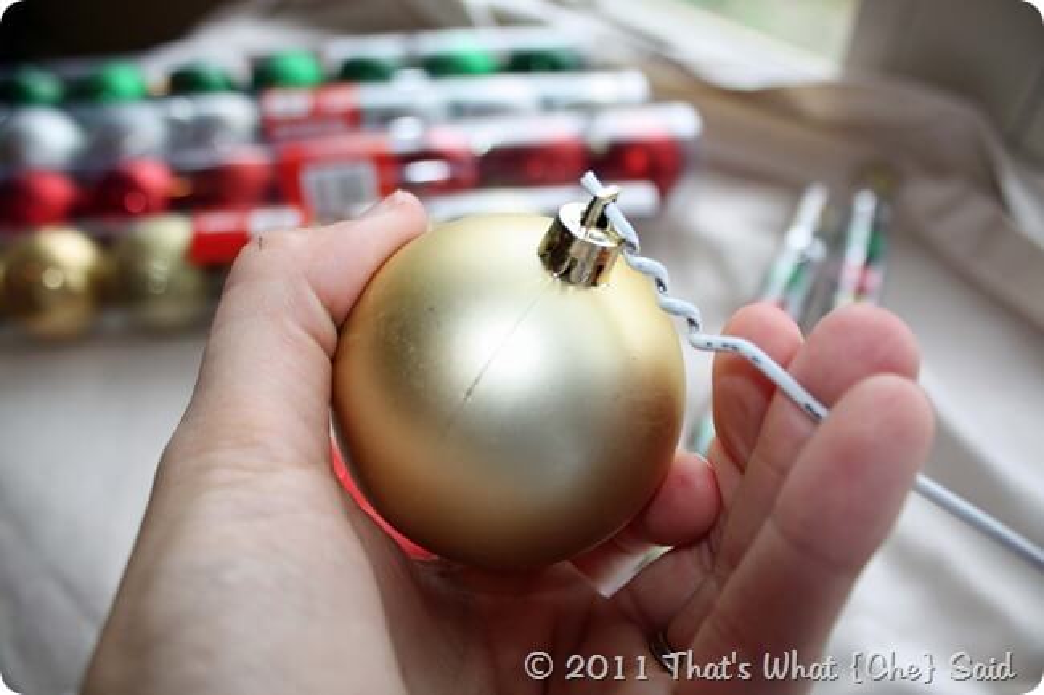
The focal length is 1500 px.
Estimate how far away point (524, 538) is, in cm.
24.3
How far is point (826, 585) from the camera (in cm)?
23.2
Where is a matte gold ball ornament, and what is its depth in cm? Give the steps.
Location: (508, 387)
Opposite edges: (456, 560), (569, 204)
Size in pixels = sqrt((569 - 456)^2 + (560 - 204)^2) = 374 px
Physical size: about 6.0 cm
Depth = focal length * physical size / size in pixels = 1500 * 6.0 / 374 = 24.1 cm
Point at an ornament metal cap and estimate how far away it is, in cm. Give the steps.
Location: (582, 241)
Opposite edges: (566, 281), (606, 186)
Size in pixels = sqrt((606 - 566)^2 + (281 - 186)^2) = 103 px
Physical size: about 1.7 cm
Depth = focal length * physical size / size in pixels = 1500 * 1.7 / 103 = 24.8 cm
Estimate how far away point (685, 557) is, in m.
0.276
